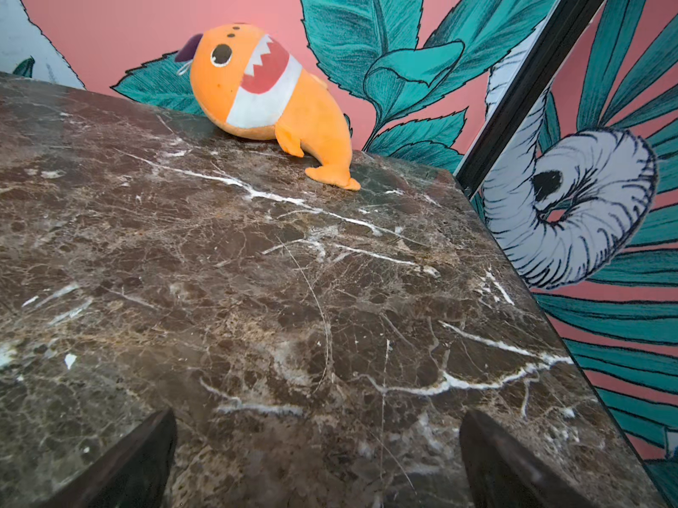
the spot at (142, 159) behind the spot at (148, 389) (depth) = 131 mm.
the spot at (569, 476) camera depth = 182 mm.
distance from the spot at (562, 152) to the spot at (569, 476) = 333 mm.
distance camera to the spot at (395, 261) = 275 mm.
